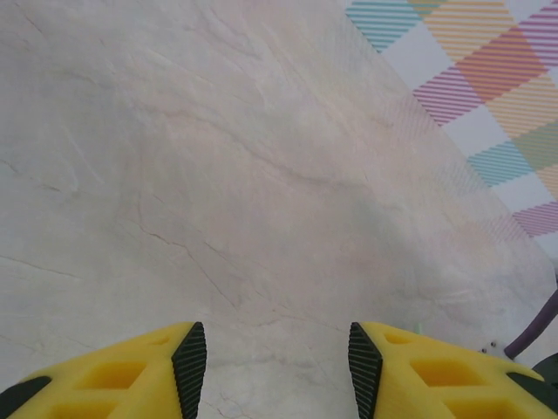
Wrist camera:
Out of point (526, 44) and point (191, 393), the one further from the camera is point (526, 44).
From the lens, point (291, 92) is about 391 millimeters away.
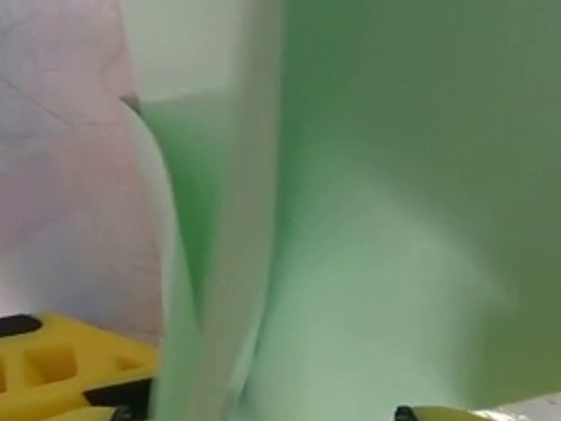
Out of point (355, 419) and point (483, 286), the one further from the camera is point (355, 419).
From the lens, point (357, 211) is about 108 millimeters away.
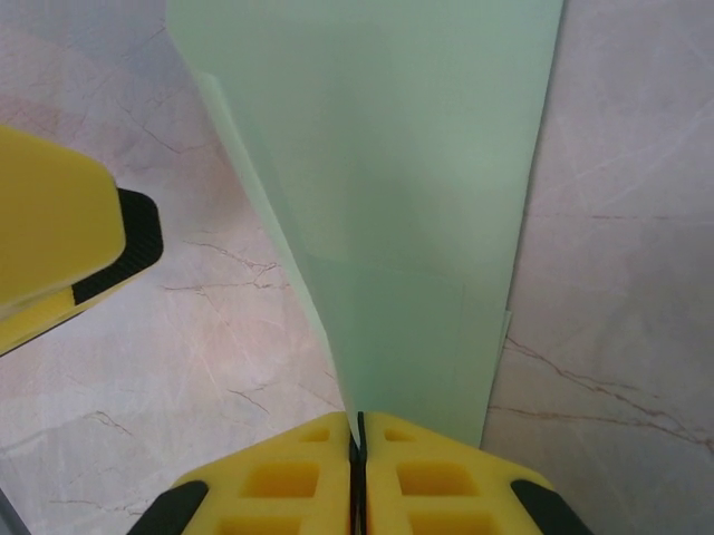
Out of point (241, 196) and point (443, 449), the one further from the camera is point (241, 196).
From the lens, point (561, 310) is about 80 millimeters away.
